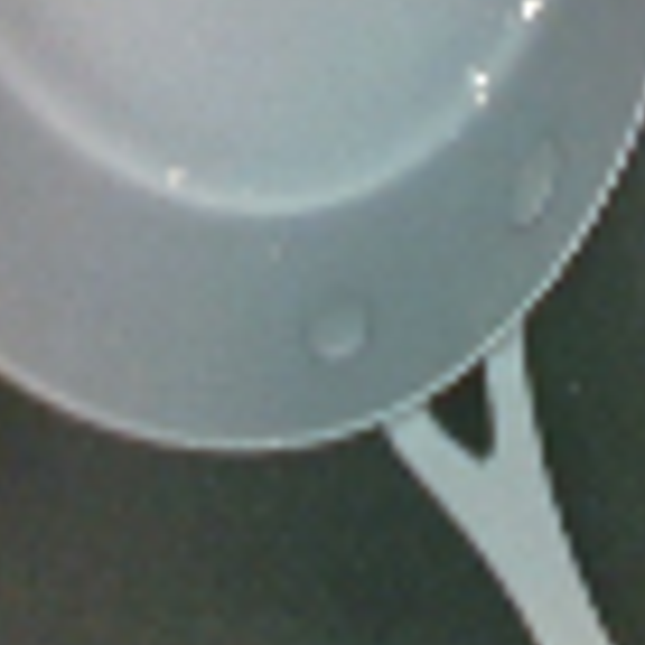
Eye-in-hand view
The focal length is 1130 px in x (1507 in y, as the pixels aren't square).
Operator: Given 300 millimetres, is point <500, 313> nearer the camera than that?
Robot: yes
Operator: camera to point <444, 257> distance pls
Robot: 161 millimetres
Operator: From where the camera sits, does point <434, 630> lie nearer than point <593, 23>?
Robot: no
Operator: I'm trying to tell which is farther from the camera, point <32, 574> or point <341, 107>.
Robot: point <32, 574>
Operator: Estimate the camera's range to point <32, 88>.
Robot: 174 millimetres
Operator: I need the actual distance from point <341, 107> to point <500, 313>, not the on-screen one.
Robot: 40 millimetres
